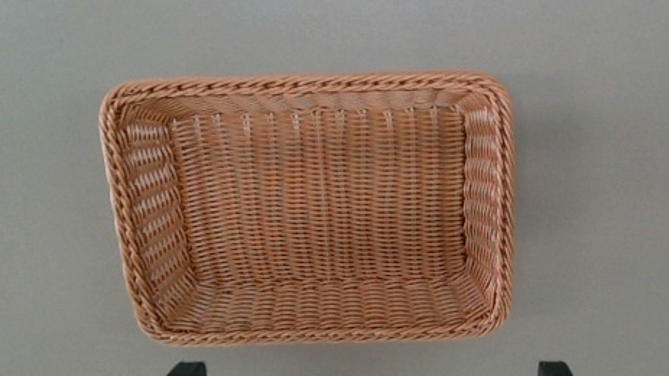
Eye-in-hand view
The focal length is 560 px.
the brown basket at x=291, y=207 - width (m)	0.238
